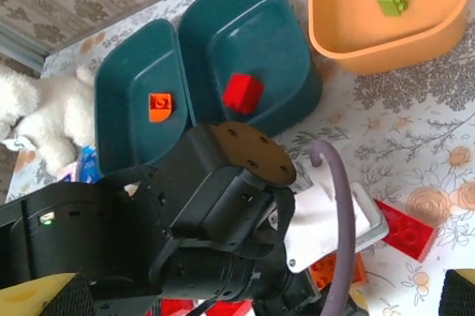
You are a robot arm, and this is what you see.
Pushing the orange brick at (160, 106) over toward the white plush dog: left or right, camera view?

Left.

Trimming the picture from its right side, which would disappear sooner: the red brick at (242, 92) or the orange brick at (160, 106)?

The red brick.

